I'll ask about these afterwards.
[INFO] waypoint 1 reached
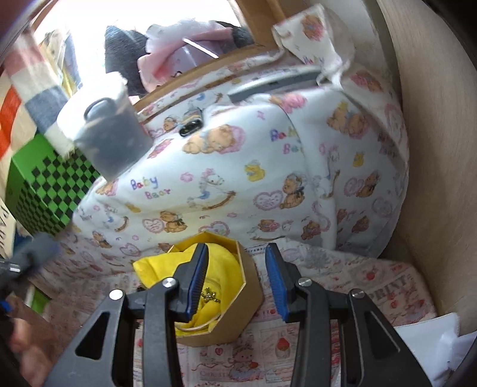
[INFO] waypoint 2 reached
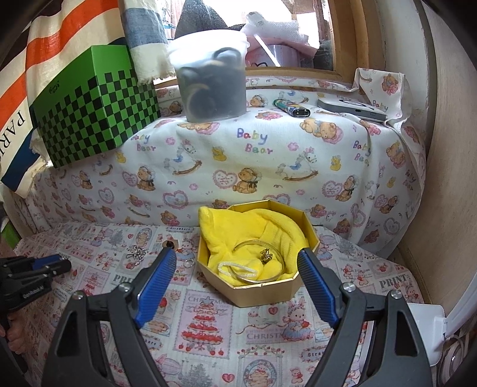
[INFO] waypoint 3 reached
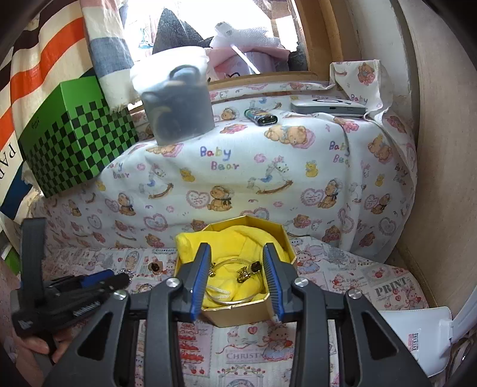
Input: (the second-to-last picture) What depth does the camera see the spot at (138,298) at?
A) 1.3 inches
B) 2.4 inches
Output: B)
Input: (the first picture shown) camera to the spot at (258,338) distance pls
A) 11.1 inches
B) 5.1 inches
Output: B)
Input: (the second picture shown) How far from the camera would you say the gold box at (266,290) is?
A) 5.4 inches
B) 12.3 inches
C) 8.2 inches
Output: A)
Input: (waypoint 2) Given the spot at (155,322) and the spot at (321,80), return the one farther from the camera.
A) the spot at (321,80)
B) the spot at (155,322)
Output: A)
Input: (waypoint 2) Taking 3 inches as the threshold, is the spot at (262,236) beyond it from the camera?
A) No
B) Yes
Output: B)
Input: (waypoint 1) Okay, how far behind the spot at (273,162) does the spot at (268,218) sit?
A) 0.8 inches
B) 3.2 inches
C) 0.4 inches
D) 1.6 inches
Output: D)
